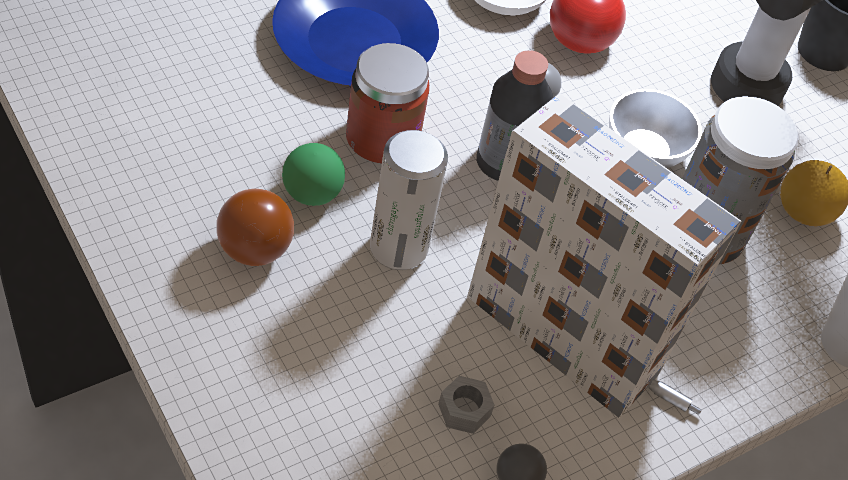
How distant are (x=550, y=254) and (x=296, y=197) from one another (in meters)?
0.26

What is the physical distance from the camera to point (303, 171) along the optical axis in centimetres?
108.4

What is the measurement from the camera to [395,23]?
127.8 cm

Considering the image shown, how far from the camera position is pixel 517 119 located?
1.10m

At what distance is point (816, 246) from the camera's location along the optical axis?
1174 mm

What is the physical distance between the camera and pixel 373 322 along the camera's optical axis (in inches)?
41.66

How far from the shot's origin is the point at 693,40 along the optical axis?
1.33 metres

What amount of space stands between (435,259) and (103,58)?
390mm

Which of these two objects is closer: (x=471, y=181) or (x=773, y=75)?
(x=471, y=181)

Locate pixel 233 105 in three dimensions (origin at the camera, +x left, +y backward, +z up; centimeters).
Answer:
(18.4, -118.8, 13.0)

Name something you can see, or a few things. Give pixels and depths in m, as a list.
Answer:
- can (407, 199): 1.011 m

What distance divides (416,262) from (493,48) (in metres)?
0.30

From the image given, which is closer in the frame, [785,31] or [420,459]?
[420,459]

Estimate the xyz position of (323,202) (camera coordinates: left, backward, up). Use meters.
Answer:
(0.090, -1.105, 0.034)

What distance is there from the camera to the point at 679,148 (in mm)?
1212

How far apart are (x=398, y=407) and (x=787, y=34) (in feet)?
1.77

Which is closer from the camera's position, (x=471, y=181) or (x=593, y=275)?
(x=593, y=275)

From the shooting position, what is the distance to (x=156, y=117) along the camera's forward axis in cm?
116.7
